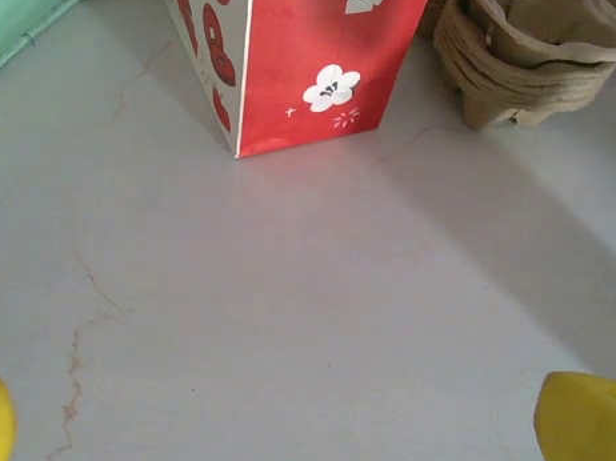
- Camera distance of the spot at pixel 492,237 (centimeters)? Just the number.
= 34.2
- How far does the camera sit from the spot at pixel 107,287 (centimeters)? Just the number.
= 28.2
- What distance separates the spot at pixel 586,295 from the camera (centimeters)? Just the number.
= 32.9
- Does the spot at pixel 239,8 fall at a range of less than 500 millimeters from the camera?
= Yes.
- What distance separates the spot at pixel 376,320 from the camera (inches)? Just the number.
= 11.7
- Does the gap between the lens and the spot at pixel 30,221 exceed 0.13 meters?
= Yes.
